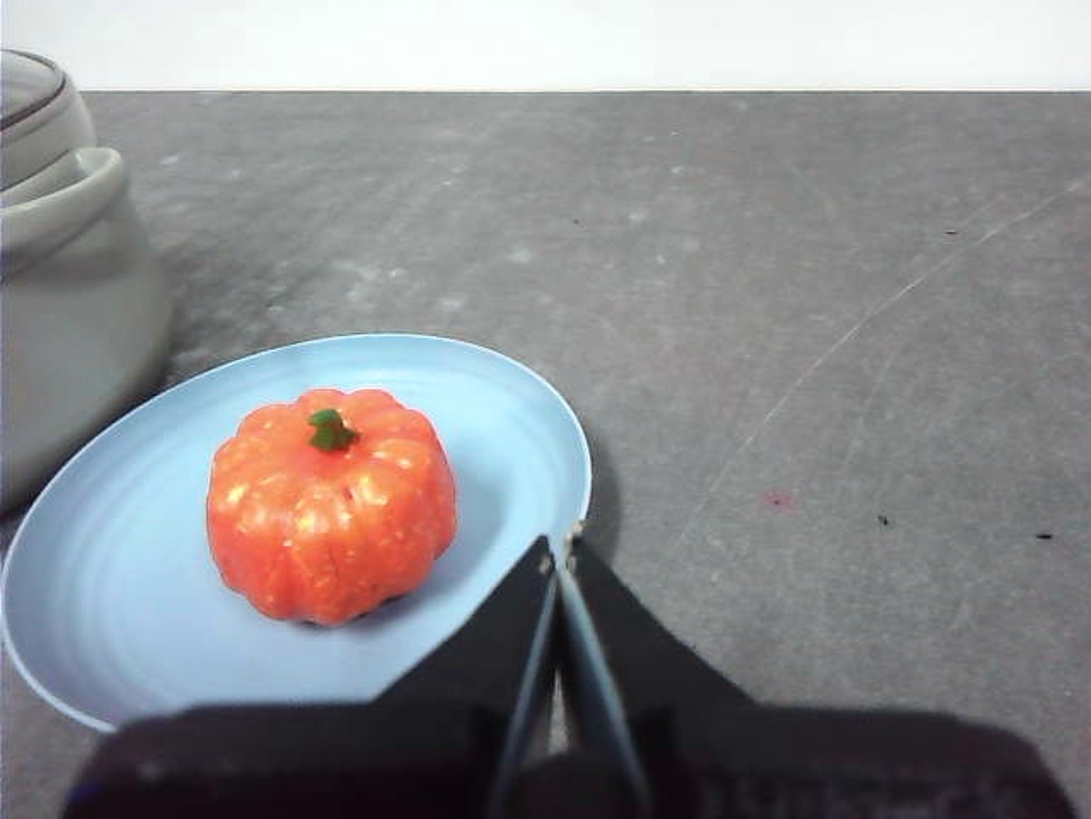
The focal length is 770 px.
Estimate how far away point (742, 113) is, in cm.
64.6
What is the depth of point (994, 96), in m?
0.634
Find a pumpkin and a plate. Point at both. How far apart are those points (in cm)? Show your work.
Pumpkin: pixel (331, 504), depth ≈ 22.6 cm
Plate: pixel (103, 579), depth ≈ 27.2 cm
Gap in the image plane ≈ 9.9 cm
Depth gap = 27.2 - 22.6 = 4.6 cm
Total distance = √(gap in the image plane² + depth gap²) = √(9.9² + 4.6²) = 10.9 cm
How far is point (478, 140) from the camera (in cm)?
63.3
